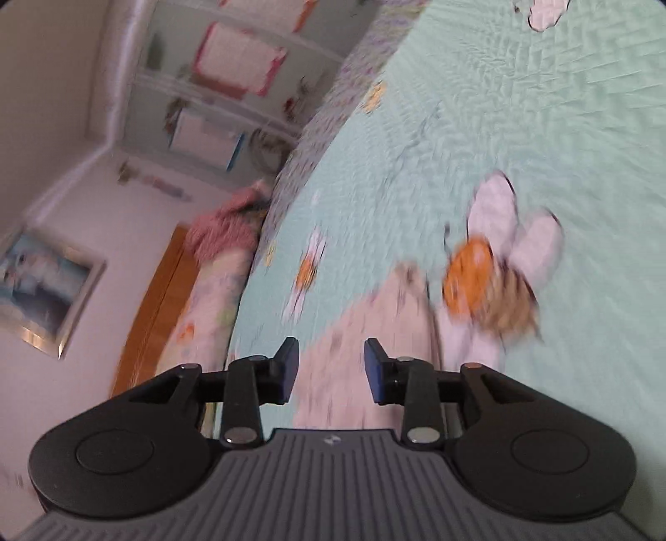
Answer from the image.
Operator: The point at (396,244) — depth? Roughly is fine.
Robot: 285 mm
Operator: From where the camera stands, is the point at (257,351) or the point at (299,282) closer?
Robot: the point at (299,282)
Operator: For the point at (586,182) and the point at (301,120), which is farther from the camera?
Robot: the point at (301,120)
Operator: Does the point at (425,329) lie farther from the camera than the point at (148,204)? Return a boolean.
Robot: false
